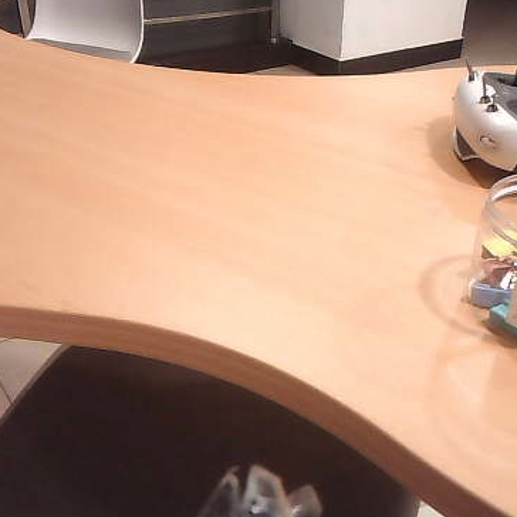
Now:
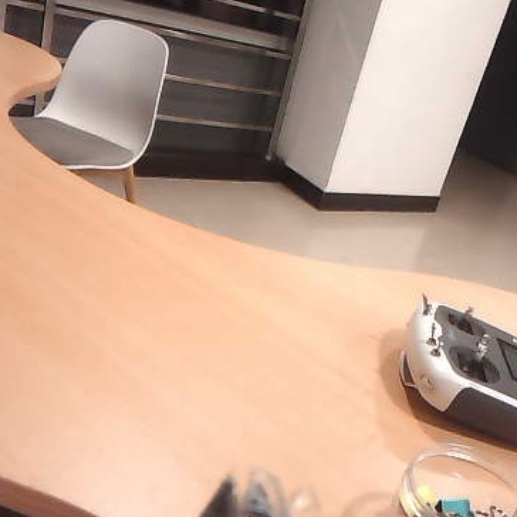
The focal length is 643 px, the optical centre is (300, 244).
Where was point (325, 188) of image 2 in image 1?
[340, 56]
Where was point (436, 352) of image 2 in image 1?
[493, 108]
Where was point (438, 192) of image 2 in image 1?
[459, 35]
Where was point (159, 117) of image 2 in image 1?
[149, 20]
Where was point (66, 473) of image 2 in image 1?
[103, 294]
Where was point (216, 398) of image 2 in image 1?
[255, 205]
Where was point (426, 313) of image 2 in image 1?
[473, 79]
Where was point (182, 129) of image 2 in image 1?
[178, 31]
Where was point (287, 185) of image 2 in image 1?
[299, 65]
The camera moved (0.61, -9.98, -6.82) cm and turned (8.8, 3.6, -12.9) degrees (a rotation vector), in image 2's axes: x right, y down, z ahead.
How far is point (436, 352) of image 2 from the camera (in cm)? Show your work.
Match in image 1: (493, 108)
Lens distortion: small
With the camera's turn undone = (493, 108) rotated by (-8.8, -3.6, 12.9) degrees = (461, 250)
Disparity in y = 250 - 352 = -102 px
Pixels from centre = 250 - 244 = 6 px
Depth = (focal length * move down - pixels from centre * move ahead) / disparity = (643 * (-9.98) - 6 * (-6.82)) / (-102) = (-6417.14 - (-40.92)) / (-102) = -6376.22 / (-102) = 62.5 cm
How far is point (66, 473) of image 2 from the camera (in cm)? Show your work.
Match in image 1: (103, 294)
Lens distortion: small
With the camera's turn undone = (103, 294) rotated by (-8.8, -3.6, 12.9) degrees = (36, 344)
Disparity in y = 344 - 473 = -129 px
Pixels from centre = 344 - 244 = 100 px
Depth = (focal length * move down - pixels from centre * move ahead) / disparity = (643 * (-9.98) - 100 * (-6.82)) / (-129) = (-6417.14 - (-682)) / (-129) = -5735.14 / (-129) = 44.5 cm
